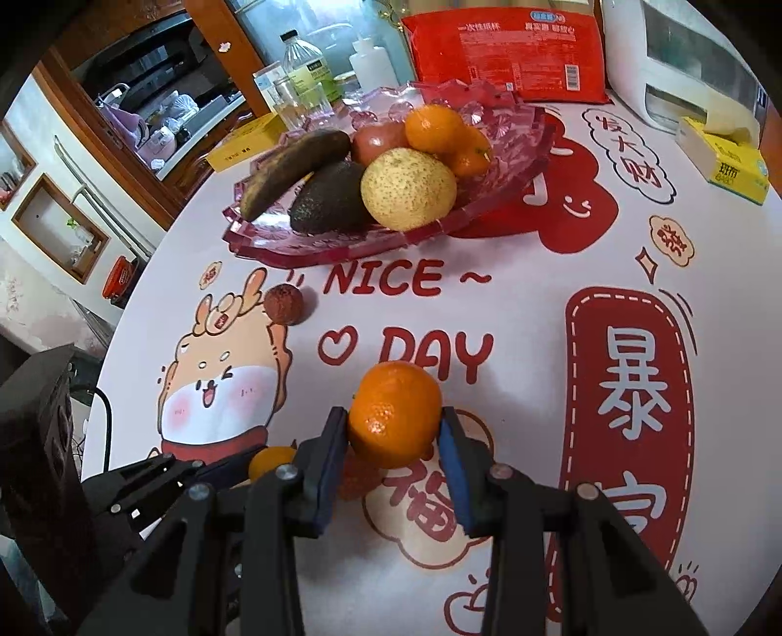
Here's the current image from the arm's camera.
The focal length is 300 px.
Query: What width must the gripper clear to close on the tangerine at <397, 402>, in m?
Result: 0.035m
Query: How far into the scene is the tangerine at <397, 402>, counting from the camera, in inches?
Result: 4.2in
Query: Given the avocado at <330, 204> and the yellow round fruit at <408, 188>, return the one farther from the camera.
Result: The avocado
